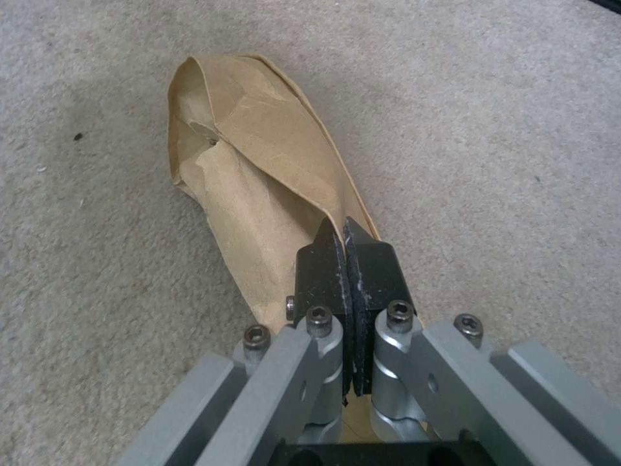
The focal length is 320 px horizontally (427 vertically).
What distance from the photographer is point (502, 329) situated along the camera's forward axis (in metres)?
0.225

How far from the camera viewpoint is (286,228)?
0.147m

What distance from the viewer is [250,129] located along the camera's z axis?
16.1cm

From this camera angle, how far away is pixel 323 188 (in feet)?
0.477

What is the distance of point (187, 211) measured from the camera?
0.719ft

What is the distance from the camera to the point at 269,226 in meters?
0.148

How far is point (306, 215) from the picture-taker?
14.7 cm

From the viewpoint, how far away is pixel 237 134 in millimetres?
159

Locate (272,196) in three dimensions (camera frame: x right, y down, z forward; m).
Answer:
(-0.019, -0.013, 0.151)

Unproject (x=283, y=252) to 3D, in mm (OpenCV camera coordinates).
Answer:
(-13, 7, 145)

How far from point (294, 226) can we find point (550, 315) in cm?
21.7

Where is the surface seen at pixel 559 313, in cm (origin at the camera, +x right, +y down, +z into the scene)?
(19.1, 4.7, 23.9)

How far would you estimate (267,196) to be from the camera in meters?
0.151
